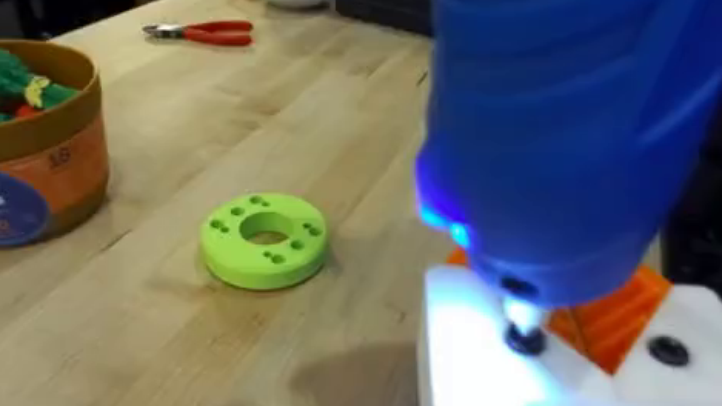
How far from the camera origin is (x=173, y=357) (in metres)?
0.335

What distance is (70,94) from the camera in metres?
0.404

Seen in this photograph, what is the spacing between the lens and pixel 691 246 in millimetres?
428

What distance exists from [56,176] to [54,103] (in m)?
0.054

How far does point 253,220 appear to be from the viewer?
41.6 cm

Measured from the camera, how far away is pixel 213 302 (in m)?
0.371

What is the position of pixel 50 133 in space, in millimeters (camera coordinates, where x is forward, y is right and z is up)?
(365, -194, 44)

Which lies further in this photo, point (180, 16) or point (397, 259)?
point (180, 16)

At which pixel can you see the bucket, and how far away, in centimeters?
(5,149), 35.1 centimeters

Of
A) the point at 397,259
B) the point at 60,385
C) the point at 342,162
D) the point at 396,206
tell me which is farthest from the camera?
the point at 342,162

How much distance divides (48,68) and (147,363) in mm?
256

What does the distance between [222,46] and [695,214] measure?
56.0 cm

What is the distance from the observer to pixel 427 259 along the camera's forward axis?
0.418 m

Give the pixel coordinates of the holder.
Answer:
[587, 379]

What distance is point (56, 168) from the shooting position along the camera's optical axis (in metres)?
0.380

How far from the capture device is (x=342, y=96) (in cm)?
62.9

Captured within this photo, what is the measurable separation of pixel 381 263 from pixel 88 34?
0.522 m

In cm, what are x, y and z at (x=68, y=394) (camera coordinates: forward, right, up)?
(31.2, -15.6, -10.3)

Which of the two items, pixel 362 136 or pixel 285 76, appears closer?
pixel 362 136
